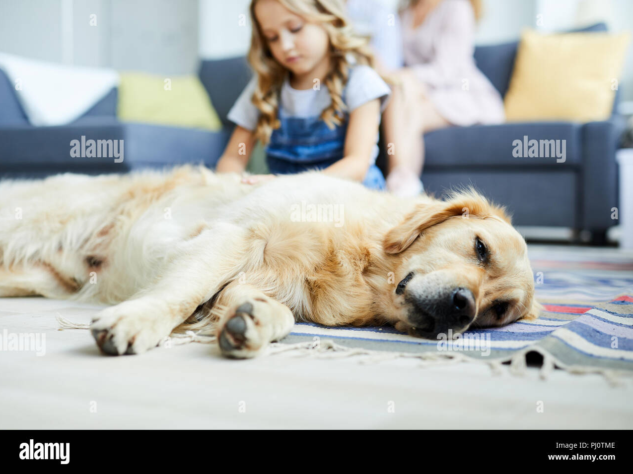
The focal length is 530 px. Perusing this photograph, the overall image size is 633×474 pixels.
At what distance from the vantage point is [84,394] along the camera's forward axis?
1.01 m

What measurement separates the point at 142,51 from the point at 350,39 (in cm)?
703

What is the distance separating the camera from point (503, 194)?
173 inches

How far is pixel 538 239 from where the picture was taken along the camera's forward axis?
5.39 m

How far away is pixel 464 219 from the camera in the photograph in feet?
5.44

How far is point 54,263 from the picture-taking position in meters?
2.12

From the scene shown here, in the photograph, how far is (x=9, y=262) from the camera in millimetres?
2131

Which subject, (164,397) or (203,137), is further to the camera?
(203,137)

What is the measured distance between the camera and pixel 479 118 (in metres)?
4.71

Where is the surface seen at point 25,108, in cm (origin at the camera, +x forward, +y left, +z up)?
(471, 260, 115)

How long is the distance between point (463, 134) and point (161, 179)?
296 cm

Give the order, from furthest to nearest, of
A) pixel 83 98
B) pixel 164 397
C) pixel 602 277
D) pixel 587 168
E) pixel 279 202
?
pixel 83 98 > pixel 587 168 > pixel 602 277 > pixel 279 202 > pixel 164 397

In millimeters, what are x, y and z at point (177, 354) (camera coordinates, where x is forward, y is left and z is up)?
(1280, 337, -286)

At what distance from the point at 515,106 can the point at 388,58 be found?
1614mm

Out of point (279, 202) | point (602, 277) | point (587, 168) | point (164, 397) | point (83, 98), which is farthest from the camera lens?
point (83, 98)

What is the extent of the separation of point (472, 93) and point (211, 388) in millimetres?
4483

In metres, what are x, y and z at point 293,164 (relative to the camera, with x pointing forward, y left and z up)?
(3.11, 0.14, 0.43)

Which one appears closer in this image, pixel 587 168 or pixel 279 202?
pixel 279 202

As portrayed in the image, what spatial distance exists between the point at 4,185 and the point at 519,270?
219 cm

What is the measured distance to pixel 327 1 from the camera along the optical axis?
2.79 meters

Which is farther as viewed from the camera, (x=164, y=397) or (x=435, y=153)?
(x=435, y=153)

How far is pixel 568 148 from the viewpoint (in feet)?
13.8

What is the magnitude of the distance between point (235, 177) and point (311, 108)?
97 centimetres
